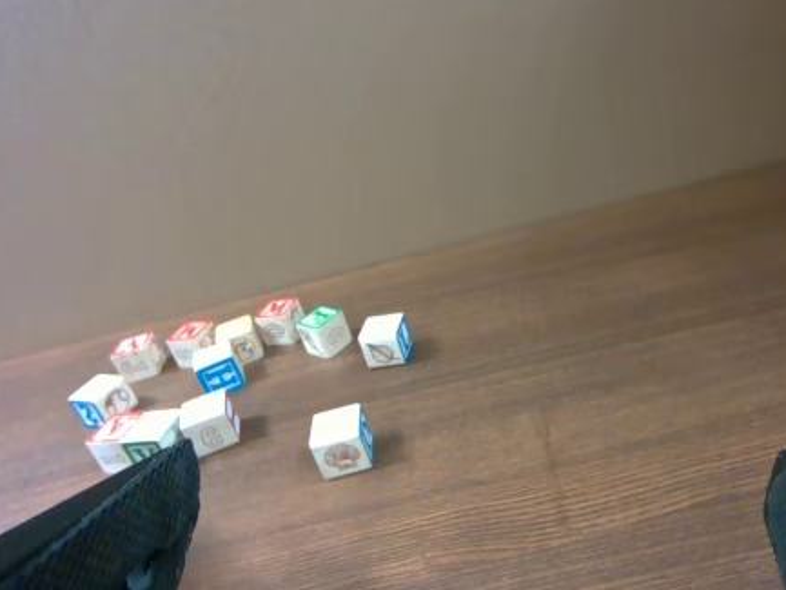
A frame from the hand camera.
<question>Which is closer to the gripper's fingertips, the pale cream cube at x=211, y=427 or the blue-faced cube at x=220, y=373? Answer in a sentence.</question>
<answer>Relative to the fingertips, the closer of the pale cream cube at x=211, y=427 and the blue-faced cube at x=220, y=373 is the pale cream cube.</answer>
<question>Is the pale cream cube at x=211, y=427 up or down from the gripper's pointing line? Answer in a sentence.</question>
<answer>For pointing at the pale cream cube at x=211, y=427, the required vertical shift in the end effector's frame is down.</answer>
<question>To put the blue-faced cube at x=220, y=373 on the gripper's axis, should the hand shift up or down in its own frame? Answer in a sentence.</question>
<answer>In the gripper frame, the vertical direction toward the blue-faced cube at x=220, y=373 is down.</answer>
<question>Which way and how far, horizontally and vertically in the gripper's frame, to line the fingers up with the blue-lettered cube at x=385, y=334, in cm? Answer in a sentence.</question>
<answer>Aligning the claw with the blue-lettered cube at x=385, y=334 in the gripper's own frame takes 7.5 centimeters left and 16.4 centimeters down.</answer>
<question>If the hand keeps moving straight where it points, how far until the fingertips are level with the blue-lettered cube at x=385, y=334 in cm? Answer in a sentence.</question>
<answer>In the pointing direction, the distance still to close between the jaws and the blue-lettered cube at x=385, y=334 is 30.9 centimeters.</answer>
